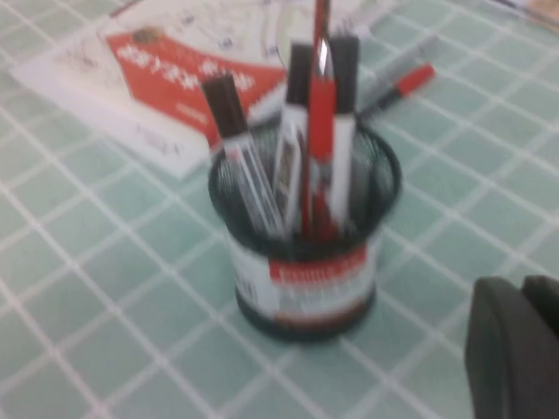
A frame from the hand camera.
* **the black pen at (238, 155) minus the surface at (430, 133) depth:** -0.162 metres
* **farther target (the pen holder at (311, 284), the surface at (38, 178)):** the surface at (38, 178)
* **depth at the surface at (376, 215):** 0.278 metres
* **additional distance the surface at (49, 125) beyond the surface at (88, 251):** 0.081 metres
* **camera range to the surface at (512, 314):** 0.089 metres
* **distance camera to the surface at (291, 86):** 0.284 metres
